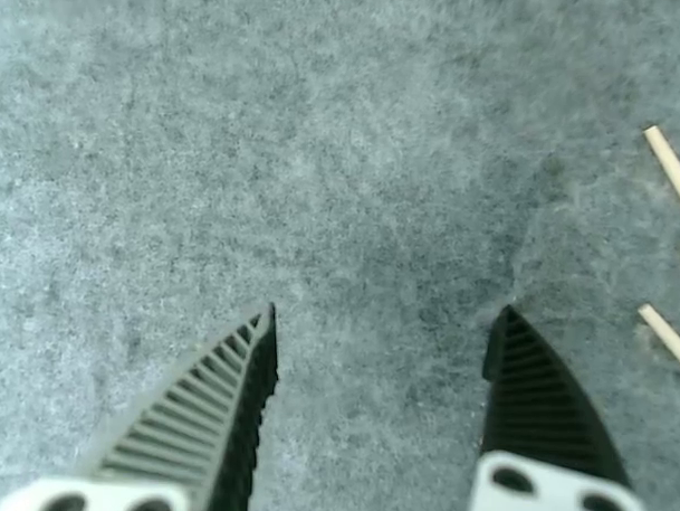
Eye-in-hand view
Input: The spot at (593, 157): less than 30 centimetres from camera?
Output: yep
